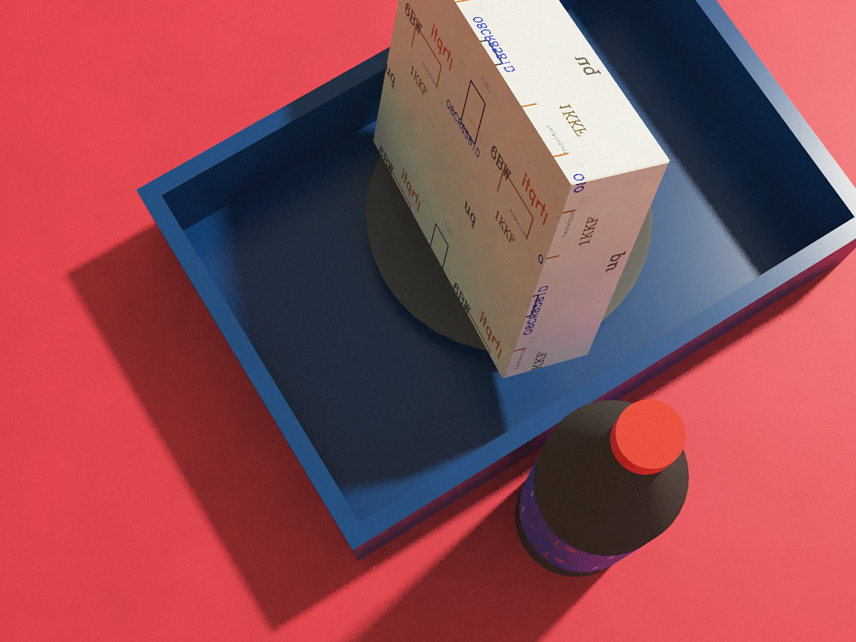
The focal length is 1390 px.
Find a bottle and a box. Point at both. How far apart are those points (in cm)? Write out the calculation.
Bottle: pixel (603, 486), depth ~ 65.5 cm
Box: pixel (516, 168), depth ~ 73.1 cm
Difference in the image plane ~ 16.2 cm
Depth difference = 73.1 - 65.5 = 7.6 cm
Total distance = sqrt(difference in the image plane**2 + depth difference**2) = sqrt(16.2**2 + 7.6**2) = 17.9 cm
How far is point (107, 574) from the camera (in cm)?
87.3
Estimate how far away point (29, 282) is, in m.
0.921
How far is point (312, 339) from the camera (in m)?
0.909
